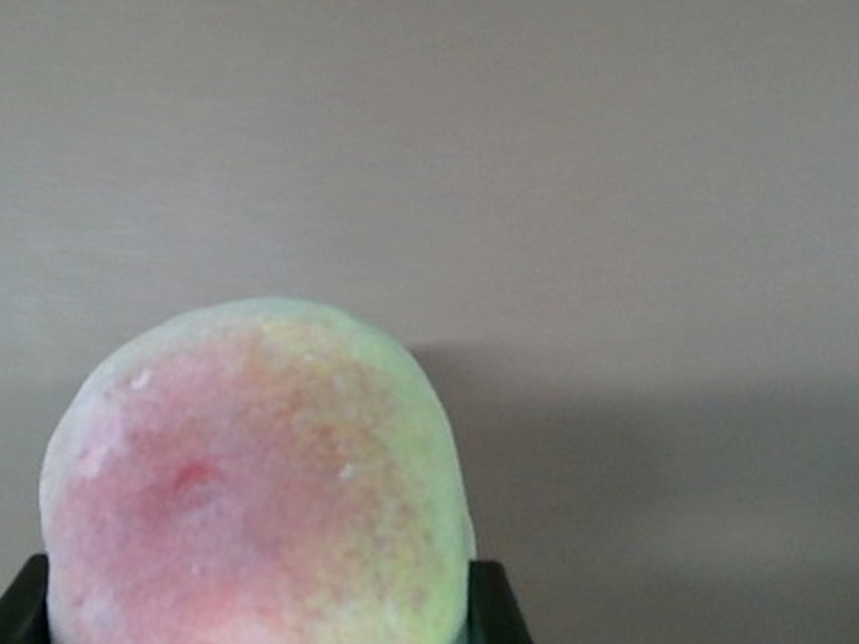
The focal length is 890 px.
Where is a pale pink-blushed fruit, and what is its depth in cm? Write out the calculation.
Position in the image: (257, 523)
Opposite edges: (49, 591), (465, 508)
Size in the image = sqrt((465 - 49)^2 + (591 - 508)^2) = 424 px
Physical size: about 6.2 cm
Distance from the camera = focal length * physical size / size in the image = 890 * 6.2 / 424 = 13.0 cm
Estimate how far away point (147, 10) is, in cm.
26.0
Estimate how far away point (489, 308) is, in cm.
24.3
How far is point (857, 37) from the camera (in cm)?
24.2
